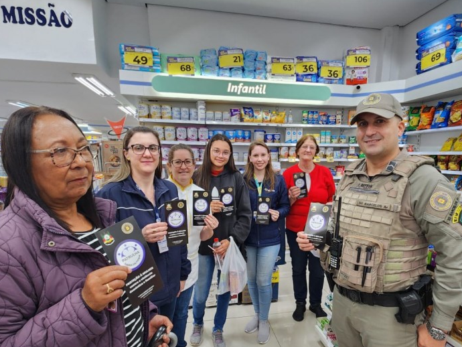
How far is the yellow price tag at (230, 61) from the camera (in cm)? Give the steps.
Edges: (218, 61), (243, 59)
True span ≈ 38.4 cm
Apparent span = √((243 − 218)² + (61 − 59)²) = 25 px
Focal length ≈ 280 px
Depth = focal length × true span ÷ apparent span = 280 × 38.4 ÷ 25 = 430.1 cm
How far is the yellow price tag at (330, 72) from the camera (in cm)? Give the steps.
Edges: (319, 69), (343, 72)
True span ≈ 39.8 cm
Apparent span = √((343 − 319)² + (72 − 69)²) = 24 px
Depth = focal length × true span ÷ apparent span = 280 × 39.8 ÷ 24 = 464.3 cm
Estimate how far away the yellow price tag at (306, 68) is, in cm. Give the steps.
Edges: (295, 66), (318, 66)
True span ≈ 36.9 cm
Apparent span = 318 − 295 = 23 px
Depth = focal length × true span ÷ apparent span = 280 × 36.9 ÷ 23 = 449.2 cm
